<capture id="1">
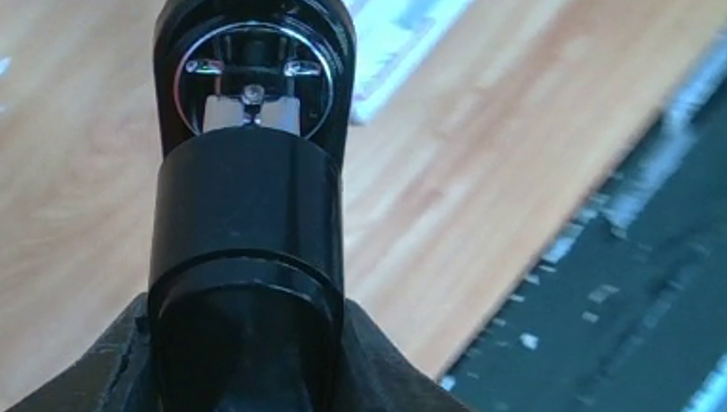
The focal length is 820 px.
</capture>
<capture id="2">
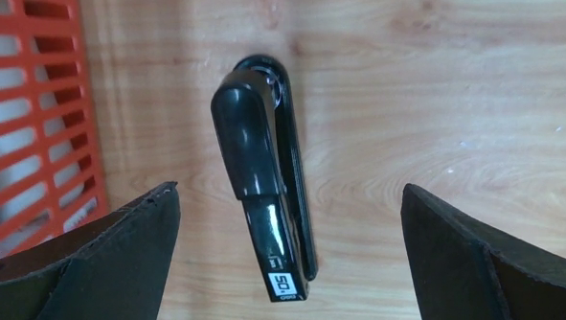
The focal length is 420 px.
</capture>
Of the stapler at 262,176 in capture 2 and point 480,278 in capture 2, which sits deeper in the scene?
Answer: The stapler at 262,176 in capture 2.
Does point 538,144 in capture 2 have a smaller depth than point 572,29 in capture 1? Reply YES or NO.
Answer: YES.
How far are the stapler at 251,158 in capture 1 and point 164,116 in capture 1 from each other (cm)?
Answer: 3.8 centimetres.
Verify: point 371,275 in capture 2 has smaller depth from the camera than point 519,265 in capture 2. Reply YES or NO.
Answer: NO.
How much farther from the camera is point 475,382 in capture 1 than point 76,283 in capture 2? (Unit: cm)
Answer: 28.0 centimetres.
